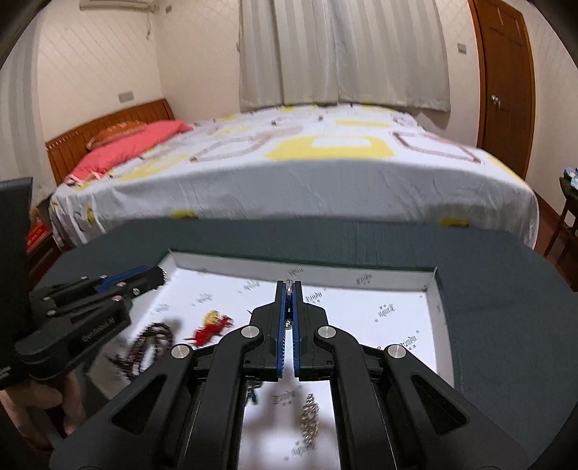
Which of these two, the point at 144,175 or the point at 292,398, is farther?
the point at 144,175

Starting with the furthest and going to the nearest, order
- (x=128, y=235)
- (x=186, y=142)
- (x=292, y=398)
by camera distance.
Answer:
(x=186, y=142) → (x=128, y=235) → (x=292, y=398)

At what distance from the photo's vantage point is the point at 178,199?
1.557ft

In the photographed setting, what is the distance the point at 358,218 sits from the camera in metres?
0.380

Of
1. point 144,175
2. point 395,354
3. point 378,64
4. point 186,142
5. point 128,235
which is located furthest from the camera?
point 378,64

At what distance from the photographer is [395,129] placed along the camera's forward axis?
61.1 cm

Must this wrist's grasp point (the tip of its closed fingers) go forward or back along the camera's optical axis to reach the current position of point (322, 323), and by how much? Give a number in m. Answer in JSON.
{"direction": "back", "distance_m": 0.042}

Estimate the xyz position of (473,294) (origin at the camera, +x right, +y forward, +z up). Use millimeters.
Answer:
(229, 197, -75)

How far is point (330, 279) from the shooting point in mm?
230

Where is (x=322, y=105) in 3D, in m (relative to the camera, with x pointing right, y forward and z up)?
(0.246, 1.460, 0.955)

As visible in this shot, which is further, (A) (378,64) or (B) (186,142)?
(A) (378,64)

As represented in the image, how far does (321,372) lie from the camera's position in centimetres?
6.5

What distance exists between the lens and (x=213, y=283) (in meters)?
0.261

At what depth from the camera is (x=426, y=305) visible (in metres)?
0.191

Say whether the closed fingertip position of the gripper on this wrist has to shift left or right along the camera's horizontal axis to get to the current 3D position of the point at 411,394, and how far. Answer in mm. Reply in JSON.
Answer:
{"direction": "right", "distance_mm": 35}

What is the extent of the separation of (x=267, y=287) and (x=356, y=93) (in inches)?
64.15

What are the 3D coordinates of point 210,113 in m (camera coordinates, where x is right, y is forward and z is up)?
(-0.717, 1.736, 1.091)

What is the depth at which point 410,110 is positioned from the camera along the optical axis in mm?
1333

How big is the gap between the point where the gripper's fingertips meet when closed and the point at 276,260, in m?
0.110

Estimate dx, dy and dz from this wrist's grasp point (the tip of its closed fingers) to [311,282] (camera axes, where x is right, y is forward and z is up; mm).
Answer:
(23, 108, -17)

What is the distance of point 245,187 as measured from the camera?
0.422 metres

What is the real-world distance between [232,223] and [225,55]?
1.831m

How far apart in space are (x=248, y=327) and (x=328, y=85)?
1707 millimetres

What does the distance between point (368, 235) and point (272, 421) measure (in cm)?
28.7

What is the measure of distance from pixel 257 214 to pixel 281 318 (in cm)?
35.0

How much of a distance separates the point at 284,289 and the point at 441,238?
314 millimetres

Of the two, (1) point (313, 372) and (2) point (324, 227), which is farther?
(2) point (324, 227)
